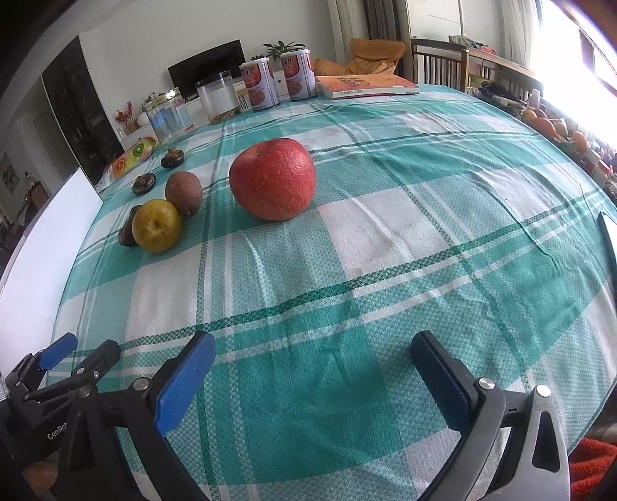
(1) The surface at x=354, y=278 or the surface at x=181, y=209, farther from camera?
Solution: surface at x=181, y=209
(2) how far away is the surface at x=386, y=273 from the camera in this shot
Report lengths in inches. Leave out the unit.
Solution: 5.5
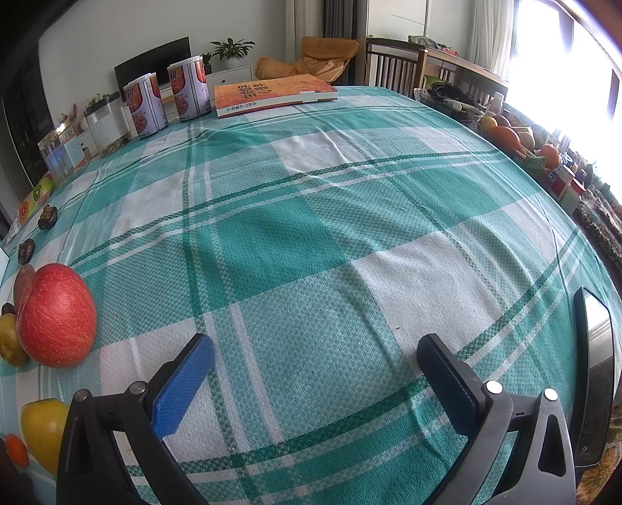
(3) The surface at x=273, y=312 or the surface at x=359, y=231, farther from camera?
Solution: surface at x=359, y=231
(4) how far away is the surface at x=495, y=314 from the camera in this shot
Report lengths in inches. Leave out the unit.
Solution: 4.5
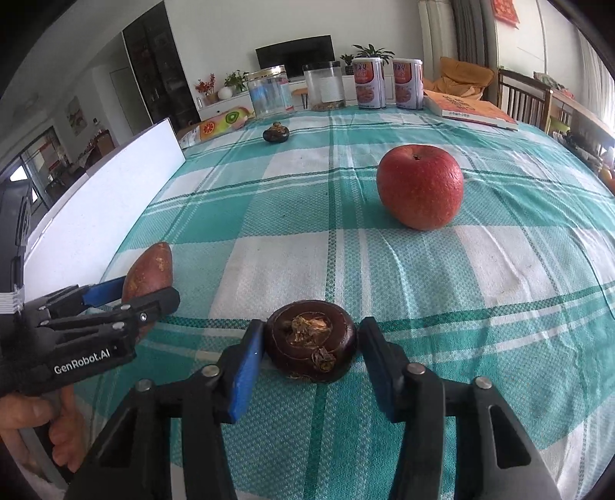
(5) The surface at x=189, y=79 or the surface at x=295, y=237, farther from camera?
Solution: surface at x=189, y=79
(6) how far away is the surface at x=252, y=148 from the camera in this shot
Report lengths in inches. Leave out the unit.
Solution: 13.5
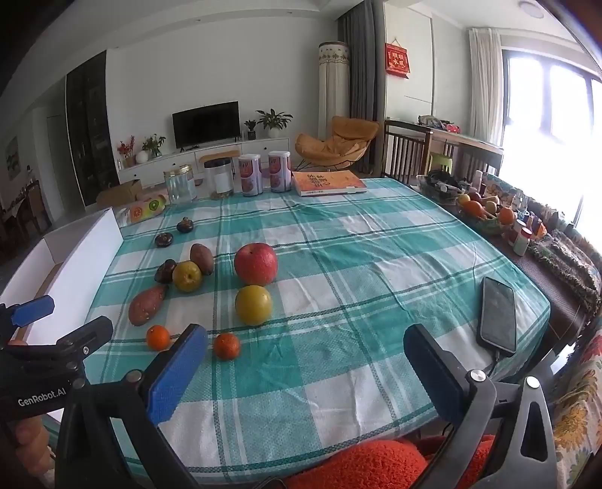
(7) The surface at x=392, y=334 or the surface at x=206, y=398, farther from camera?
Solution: surface at x=392, y=334
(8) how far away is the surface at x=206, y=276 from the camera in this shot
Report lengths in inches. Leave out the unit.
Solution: 14.5
